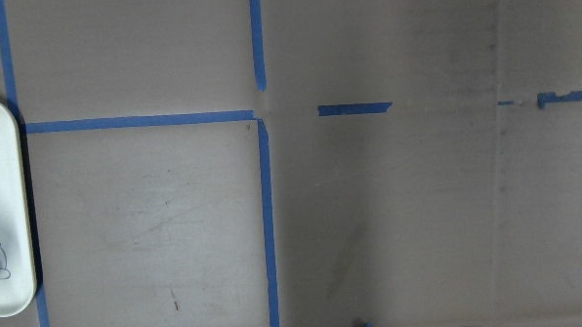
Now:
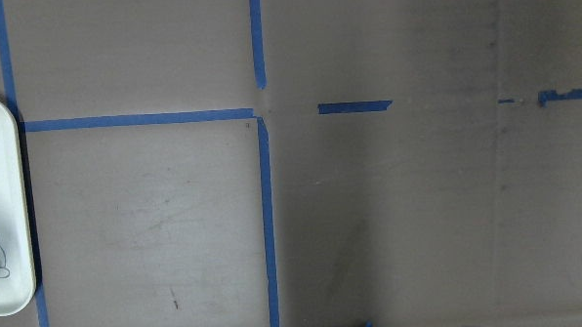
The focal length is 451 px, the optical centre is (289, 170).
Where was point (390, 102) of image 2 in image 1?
[389, 104]
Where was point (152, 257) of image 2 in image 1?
[153, 258]
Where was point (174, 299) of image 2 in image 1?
[174, 300]
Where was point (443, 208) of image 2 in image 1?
[443, 209]
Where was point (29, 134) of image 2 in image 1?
[30, 135]
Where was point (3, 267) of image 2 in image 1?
[4, 269]
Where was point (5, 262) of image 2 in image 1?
[6, 263]
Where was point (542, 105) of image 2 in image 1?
[541, 107]
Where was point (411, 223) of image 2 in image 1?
[411, 224]
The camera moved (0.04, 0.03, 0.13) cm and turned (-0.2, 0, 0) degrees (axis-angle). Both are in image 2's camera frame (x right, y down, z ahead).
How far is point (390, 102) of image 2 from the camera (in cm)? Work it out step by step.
Match in image 1: (389, 104)
Lens distortion: small
Corrected for the turn = (389, 104) rotated by (0.2, 0, 0) degrees = (389, 102)
Disparity in x = 389 - 390 = -1 px, too small to triangulate
Depth by eye ≈ 45.2 cm
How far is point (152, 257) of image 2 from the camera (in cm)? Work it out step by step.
Match in image 1: (153, 258)
Lens distortion: small
Corrected for the turn = (153, 258) rotated by (0.2, 0, 0) degrees = (153, 256)
Disparity in x = 153 - 152 = 1 px, too small to triangulate
Depth by eye ≈ 46.7 cm
